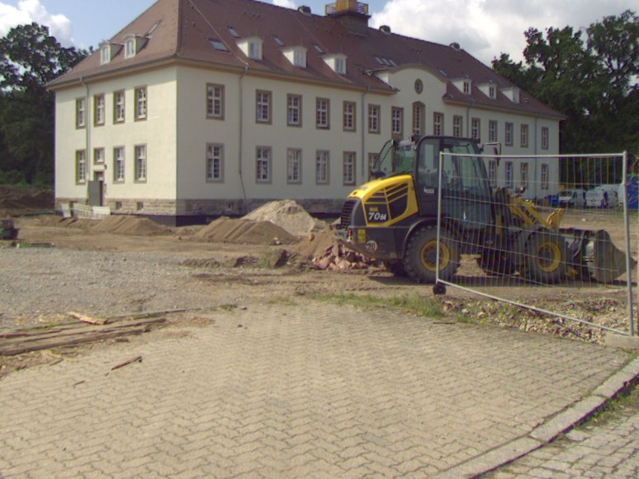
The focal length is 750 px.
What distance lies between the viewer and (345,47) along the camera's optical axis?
62291mm

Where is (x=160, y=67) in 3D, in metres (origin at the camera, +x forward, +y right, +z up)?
(45.96, -10.03, 10.40)

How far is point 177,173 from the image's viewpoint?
45.4 metres

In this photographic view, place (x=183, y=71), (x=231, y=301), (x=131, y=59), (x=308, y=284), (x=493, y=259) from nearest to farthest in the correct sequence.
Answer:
(x=231, y=301) < (x=308, y=284) < (x=493, y=259) < (x=183, y=71) < (x=131, y=59)

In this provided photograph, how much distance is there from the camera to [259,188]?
5036 cm

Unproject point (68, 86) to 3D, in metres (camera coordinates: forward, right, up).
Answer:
(54.04, -18.82, 11.00)

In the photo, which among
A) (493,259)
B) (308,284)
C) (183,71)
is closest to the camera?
(308,284)

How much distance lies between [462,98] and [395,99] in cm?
890

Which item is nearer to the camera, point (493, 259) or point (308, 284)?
point (308, 284)

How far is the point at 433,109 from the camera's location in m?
64.6

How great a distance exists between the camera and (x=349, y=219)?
44.3 feet

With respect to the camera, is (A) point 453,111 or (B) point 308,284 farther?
(A) point 453,111

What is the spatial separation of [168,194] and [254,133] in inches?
300

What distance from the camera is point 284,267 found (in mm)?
16083

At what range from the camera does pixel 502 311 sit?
953cm

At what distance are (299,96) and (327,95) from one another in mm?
2893

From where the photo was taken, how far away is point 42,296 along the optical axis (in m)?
9.72

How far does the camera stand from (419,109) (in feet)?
209

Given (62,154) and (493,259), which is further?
(62,154)

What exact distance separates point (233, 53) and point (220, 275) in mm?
38523

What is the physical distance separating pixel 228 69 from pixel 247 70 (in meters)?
1.27

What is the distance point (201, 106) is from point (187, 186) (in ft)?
16.5

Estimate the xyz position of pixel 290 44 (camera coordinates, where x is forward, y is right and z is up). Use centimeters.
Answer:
(5631, -219, 1424)
